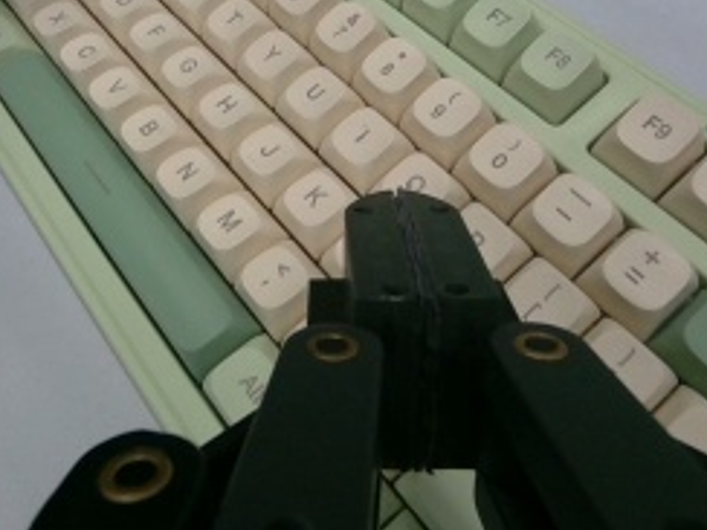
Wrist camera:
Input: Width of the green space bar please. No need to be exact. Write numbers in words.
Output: seventeen millimetres
